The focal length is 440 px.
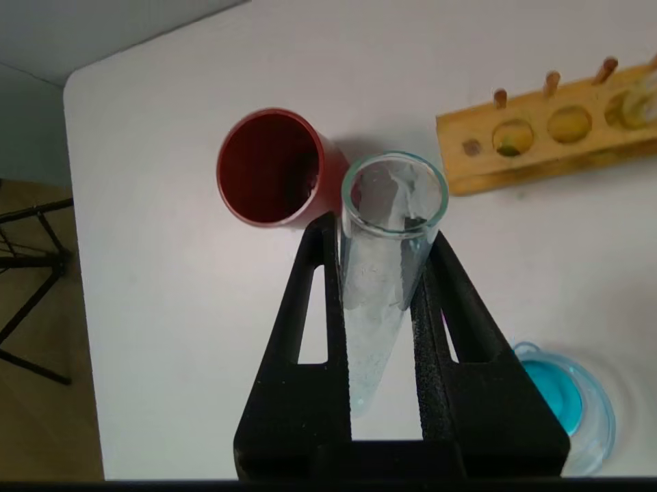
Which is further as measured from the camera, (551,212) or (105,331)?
(105,331)

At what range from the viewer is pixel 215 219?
1.388 ft

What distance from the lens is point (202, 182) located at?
43.0 cm

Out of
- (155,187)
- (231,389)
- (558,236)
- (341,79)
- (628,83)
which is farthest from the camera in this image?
(155,187)

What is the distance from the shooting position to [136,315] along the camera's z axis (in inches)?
17.84

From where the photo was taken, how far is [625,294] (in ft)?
1.005

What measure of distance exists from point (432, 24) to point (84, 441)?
1698 mm

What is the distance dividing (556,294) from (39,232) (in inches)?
67.65

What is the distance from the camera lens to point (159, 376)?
0.441m

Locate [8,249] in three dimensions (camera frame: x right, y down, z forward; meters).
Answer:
(-1.161, 0.014, 1.605)

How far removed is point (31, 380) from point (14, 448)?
0.277 m

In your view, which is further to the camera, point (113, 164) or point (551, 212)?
point (113, 164)

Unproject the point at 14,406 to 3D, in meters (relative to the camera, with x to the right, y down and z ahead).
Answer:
(-1.174, 0.602, 1.655)

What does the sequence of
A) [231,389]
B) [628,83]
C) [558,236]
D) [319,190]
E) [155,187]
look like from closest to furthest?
[628,83] → [319,190] → [558,236] → [231,389] → [155,187]

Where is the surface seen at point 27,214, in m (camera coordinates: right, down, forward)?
(-0.833, -0.086, 1.222)

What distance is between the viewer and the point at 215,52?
16.95 inches

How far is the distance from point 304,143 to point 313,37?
0.352 feet

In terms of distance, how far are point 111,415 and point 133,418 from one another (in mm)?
29

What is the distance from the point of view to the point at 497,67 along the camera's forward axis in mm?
340

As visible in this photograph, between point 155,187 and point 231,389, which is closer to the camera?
point 231,389

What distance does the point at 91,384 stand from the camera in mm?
1498

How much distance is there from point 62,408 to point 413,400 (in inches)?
63.90

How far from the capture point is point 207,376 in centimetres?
42.2
